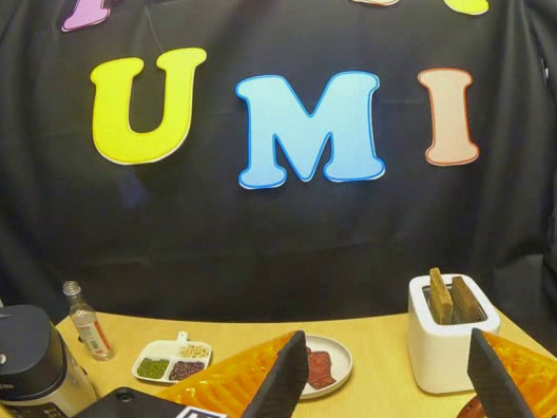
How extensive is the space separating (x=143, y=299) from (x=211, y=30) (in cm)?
87.4

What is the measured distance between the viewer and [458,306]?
454mm

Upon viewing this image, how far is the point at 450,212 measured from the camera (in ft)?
2.925

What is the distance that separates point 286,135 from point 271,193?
6.77 inches

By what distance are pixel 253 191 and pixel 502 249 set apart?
75.7 centimetres

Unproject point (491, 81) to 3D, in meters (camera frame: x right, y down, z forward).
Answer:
(0.623, -0.453, 0.821)

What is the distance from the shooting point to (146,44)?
2.710 ft

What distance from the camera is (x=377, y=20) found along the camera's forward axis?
809 millimetres

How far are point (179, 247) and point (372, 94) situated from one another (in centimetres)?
70.1

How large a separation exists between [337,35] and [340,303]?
0.864 meters

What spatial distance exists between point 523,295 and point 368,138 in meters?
0.711

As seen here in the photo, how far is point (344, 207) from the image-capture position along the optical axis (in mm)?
893

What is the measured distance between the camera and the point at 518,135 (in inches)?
31.80

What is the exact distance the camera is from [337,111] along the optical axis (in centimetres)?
83.7

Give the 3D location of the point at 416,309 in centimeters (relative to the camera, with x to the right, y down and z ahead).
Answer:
(20.3, 18.1, 47.3)

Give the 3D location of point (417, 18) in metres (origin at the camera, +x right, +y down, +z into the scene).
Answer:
(0.366, -0.652, 0.803)

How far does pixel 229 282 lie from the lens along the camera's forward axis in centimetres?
92.8

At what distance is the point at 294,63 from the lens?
834 mm
